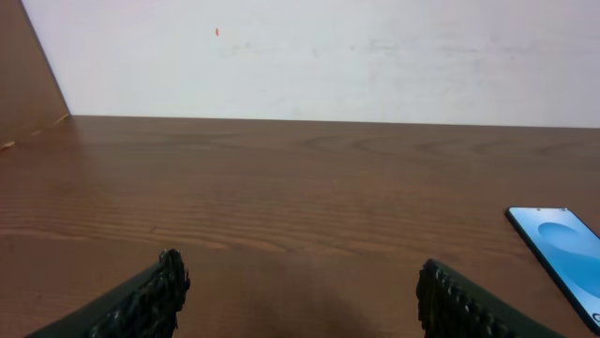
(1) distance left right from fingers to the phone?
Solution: Right by 27.6 centimetres
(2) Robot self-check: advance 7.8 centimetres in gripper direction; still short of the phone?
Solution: Yes
